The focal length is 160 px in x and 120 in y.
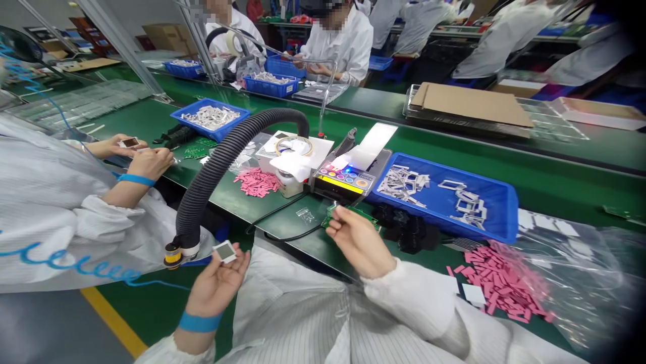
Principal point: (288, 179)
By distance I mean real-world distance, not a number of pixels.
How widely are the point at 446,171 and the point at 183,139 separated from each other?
31.23 inches

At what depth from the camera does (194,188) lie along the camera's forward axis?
0.613ft

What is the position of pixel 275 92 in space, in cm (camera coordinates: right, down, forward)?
(-6.3, -54.9, 75.2)

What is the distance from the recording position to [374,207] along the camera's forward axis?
37.5 centimetres

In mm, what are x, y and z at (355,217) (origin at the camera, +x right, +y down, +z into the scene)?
(106, 80, 249)

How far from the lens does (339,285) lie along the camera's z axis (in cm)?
32.8

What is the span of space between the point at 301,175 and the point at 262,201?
0.489ft

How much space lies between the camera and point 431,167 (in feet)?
1.290

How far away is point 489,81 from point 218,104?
3856 millimetres

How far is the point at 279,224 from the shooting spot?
366mm

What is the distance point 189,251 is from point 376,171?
1.201 ft

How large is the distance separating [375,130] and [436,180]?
330mm

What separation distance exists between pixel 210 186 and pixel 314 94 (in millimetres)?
825

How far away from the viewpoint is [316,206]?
0.389m

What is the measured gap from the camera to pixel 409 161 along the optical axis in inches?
16.10

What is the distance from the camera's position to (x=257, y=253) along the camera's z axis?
470 millimetres

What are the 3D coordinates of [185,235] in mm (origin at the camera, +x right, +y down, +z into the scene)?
(-142, 102, 217)

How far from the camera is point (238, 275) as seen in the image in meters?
0.281
